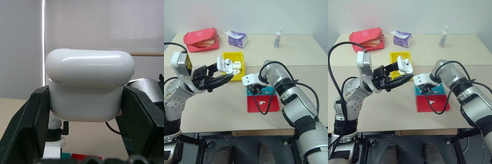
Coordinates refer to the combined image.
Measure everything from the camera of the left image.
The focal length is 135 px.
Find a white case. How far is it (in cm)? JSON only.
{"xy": [88, 89], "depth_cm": 8.5}
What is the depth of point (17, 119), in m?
0.064
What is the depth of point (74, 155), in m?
0.329
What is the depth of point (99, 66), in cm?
7.2
